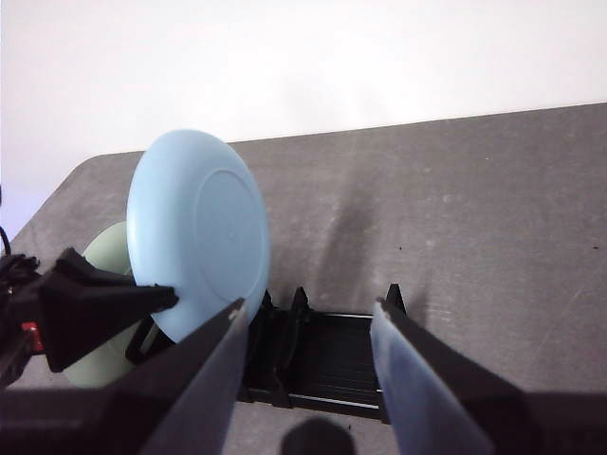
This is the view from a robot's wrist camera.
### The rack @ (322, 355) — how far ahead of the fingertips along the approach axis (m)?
0.297

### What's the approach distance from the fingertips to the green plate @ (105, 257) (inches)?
11.5

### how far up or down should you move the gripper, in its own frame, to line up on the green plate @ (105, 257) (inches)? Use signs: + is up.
-4.8

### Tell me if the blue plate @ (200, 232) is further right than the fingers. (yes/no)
no

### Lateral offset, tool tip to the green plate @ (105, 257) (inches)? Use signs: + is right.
-8.4

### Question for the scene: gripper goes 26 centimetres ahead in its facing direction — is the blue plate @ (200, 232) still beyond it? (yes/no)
no

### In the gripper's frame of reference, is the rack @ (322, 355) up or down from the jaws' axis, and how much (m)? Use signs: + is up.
-0.251

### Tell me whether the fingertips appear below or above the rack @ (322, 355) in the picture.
above

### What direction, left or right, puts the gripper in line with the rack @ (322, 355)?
right

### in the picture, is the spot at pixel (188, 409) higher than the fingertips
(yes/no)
no

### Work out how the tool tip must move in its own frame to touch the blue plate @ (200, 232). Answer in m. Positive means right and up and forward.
(-0.088, -0.056, 0.201)

